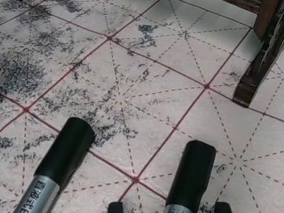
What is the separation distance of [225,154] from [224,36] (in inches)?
5.25

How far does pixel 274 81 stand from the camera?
0.851 feet

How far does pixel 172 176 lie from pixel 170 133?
0.111 ft

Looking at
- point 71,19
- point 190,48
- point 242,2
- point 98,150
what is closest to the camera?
point 98,150

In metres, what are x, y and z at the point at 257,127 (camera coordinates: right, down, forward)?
(0.086, 0.016, 0.228)

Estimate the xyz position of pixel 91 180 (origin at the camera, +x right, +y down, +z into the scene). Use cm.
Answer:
(-3.2, 4.7, 20.2)

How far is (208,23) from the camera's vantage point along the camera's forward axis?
0.31 meters

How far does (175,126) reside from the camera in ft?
0.75

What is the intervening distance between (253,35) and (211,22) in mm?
43

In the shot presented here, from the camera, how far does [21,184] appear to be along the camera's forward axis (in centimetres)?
19.9

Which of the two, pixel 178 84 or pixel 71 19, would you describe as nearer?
pixel 178 84

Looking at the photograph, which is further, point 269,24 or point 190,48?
point 190,48

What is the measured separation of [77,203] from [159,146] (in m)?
0.07

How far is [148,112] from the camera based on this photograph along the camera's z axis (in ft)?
0.78

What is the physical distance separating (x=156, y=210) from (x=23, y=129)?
111mm

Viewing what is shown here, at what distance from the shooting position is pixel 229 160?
0.21 metres

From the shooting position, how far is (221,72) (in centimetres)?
26.6

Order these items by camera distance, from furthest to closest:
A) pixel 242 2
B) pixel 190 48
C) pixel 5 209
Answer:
1. pixel 190 48
2. pixel 242 2
3. pixel 5 209

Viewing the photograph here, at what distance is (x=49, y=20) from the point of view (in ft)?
1.02

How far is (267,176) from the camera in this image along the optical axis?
20.2cm

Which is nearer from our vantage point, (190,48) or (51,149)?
(51,149)

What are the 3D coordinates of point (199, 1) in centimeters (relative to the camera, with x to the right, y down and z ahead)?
(6.2, -11.3, 33.8)

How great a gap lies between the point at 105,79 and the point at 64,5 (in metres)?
0.12
